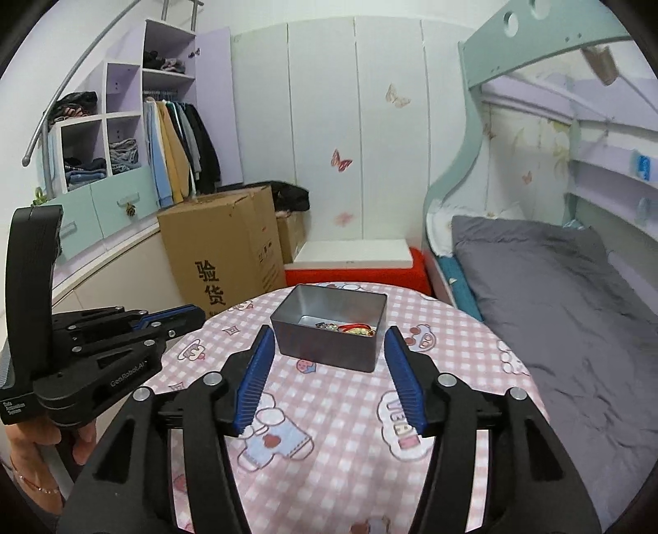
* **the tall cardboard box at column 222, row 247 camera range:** 91.3cm
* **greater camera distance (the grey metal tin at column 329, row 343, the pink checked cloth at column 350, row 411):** the grey metal tin
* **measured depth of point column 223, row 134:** 129.5cm
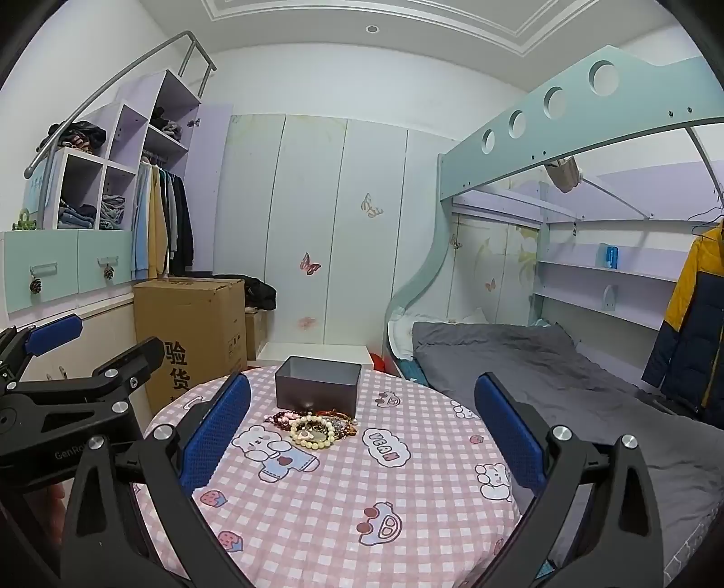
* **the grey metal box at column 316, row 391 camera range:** 44.4cm
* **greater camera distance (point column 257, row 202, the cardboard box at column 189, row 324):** point column 257, row 202
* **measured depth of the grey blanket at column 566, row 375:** 100.0cm
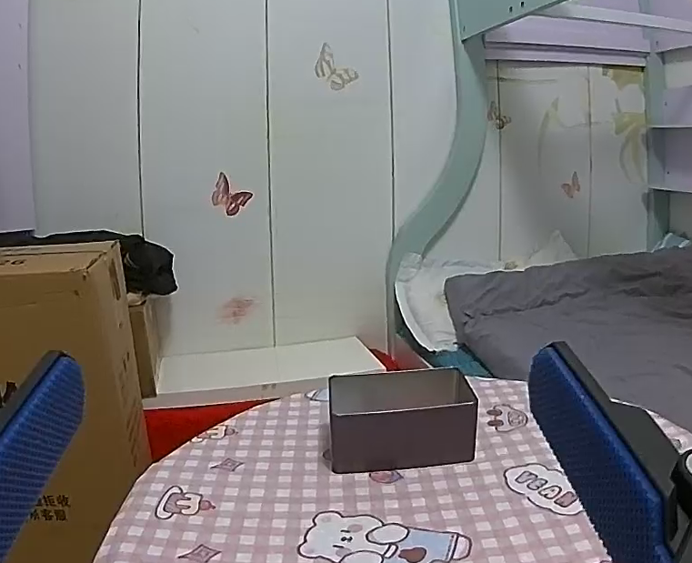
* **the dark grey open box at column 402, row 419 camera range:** 52.0cm
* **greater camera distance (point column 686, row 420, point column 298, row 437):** point column 686, row 420
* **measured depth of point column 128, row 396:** 112.5cm
